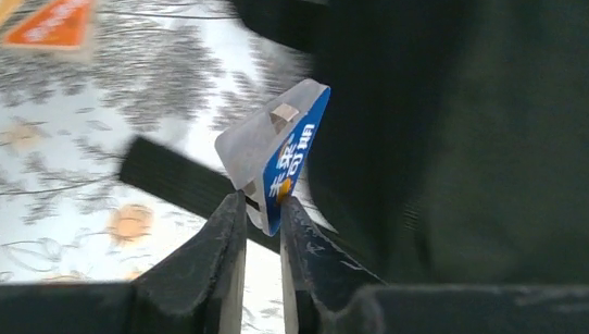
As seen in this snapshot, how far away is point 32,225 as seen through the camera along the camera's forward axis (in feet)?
0.72

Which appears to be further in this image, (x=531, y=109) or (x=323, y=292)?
(x=531, y=109)

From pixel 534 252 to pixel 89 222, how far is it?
205 millimetres

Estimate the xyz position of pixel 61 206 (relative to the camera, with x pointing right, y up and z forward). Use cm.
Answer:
(-11.4, -1.9, 22.3)

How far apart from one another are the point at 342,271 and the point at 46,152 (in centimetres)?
18.4

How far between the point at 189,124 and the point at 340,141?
0.08 m

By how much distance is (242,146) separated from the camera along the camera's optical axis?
0.15 metres

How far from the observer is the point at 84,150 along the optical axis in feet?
0.73

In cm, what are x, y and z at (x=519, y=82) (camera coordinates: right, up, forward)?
(8.4, 3.2, 17.7)

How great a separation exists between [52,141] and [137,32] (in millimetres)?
66

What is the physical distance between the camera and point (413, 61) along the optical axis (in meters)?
0.18

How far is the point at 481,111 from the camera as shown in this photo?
6.77 inches

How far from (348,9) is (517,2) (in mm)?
67

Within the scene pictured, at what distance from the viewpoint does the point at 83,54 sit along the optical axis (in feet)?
0.70

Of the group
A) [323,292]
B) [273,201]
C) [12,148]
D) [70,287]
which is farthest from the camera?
[12,148]

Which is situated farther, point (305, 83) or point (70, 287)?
point (305, 83)

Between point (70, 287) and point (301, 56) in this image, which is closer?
point (70, 287)

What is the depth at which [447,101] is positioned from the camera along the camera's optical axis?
0.17 m

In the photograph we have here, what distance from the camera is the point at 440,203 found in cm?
17.7

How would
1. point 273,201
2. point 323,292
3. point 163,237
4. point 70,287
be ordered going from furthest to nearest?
point 163,237
point 273,201
point 323,292
point 70,287

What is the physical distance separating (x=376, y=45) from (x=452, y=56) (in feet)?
0.11

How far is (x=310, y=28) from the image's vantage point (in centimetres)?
23.9

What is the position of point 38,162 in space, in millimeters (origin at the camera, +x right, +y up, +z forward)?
(-122, 2, 216)
